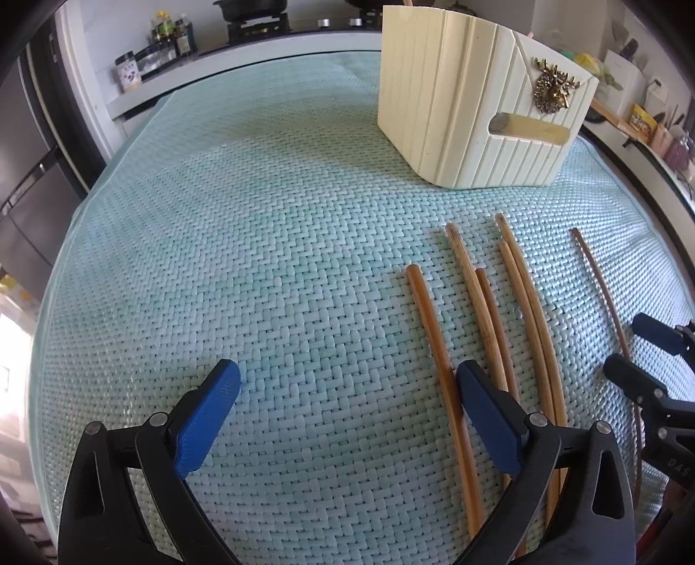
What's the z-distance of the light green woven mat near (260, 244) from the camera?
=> 15.2 cm
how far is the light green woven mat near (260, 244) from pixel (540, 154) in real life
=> 21.9 cm
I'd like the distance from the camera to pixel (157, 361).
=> 11.4 cm
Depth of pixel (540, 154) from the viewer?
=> 15.0 cm
